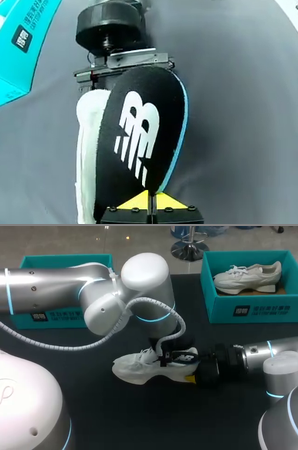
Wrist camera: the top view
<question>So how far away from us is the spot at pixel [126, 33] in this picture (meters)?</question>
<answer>0.152 meters</answer>
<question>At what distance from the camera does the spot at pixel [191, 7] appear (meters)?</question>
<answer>0.292 meters</answer>
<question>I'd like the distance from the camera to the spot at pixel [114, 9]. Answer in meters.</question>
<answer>0.130 meters</answer>
